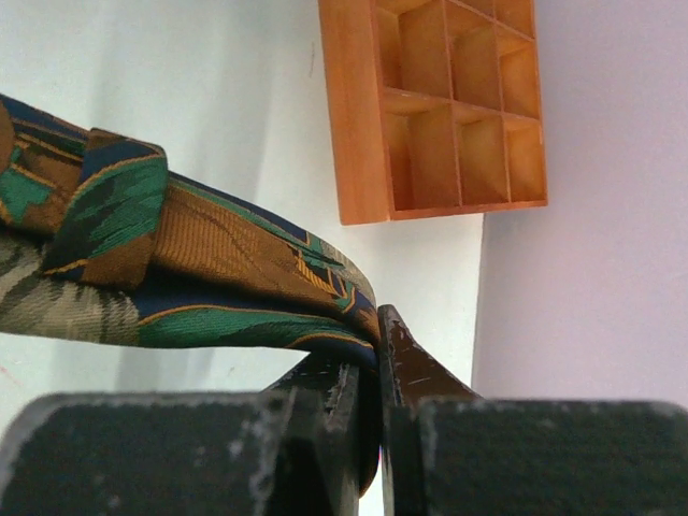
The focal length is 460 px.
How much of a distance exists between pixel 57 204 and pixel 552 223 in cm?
52.1

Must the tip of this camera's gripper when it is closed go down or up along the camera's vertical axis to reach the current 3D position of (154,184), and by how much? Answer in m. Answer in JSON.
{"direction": "up", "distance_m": 0.031}

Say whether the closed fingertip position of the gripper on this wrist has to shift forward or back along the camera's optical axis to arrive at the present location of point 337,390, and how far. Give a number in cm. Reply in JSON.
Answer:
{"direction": "back", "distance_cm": 6.9}

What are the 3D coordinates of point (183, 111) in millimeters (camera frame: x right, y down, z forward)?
(-90, -82, 264)

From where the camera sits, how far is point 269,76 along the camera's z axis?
0.996 ft

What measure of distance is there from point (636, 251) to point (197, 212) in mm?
481

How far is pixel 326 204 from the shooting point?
1.103 ft

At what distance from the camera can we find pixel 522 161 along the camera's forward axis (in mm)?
473

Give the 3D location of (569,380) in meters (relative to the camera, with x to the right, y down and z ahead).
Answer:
(0.239, 0.129, 0.474)

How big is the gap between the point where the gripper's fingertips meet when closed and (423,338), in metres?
0.276

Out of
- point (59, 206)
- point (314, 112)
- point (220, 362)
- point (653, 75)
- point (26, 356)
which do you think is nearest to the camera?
point (59, 206)

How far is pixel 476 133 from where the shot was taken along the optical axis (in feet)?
1.399

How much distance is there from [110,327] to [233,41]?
257 millimetres

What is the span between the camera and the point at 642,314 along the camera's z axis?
17.12 inches

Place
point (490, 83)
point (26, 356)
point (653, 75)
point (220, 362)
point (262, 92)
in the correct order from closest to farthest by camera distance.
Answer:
point (26, 356), point (220, 362), point (262, 92), point (490, 83), point (653, 75)

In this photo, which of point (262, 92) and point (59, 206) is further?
point (262, 92)

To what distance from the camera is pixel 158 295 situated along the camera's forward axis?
83 millimetres

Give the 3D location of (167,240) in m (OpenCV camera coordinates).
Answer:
(-0.032, -0.003, 0.086)

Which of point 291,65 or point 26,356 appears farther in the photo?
point 291,65

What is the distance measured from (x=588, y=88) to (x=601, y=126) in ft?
0.166

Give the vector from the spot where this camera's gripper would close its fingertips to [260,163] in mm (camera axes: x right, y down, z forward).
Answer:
(-61, -78, 149)

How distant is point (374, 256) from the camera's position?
370 mm

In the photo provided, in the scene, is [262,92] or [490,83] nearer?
[262,92]

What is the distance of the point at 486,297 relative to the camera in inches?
21.88

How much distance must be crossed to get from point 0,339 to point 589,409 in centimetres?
24.2

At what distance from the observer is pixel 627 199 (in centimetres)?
45.9

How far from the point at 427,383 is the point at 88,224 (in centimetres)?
6.3
